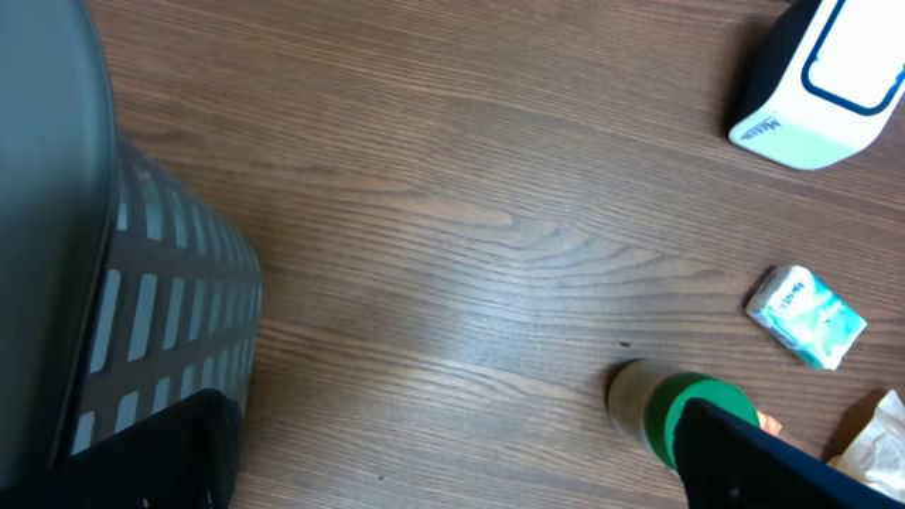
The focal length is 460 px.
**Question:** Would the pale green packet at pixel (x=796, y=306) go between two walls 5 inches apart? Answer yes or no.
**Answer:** yes

